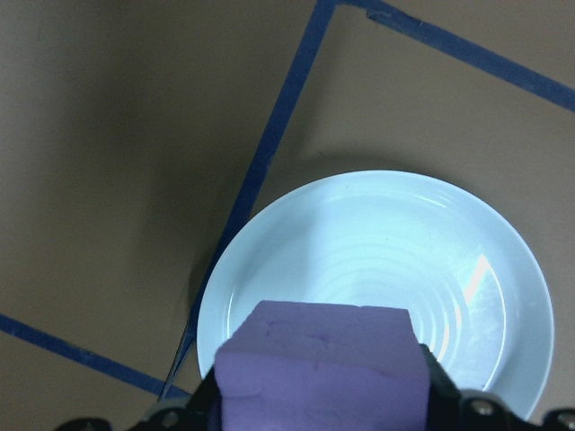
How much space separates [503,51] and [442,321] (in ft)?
0.492

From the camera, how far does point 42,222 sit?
238 mm

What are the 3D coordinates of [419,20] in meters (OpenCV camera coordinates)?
(0.066, -0.101, 0.214)

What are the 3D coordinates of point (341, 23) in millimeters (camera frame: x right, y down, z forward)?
(26, -99, 216)

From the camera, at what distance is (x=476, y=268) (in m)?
0.230

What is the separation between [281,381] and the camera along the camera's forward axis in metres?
0.118

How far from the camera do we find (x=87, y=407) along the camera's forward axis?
0.845 ft

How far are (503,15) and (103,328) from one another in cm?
28.2

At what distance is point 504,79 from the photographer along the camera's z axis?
0.716 ft

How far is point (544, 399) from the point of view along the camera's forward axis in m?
0.251

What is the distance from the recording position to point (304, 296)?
238mm

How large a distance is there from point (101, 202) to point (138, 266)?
0.137ft

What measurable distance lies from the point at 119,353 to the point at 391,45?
23.5cm

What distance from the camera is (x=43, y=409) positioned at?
25.9 centimetres

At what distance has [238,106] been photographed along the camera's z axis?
0.734 feet

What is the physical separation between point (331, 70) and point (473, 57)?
7.5 centimetres

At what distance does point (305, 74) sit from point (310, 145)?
0.037 metres

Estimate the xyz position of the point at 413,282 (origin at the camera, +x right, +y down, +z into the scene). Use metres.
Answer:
(0.069, 0.038, 0.234)
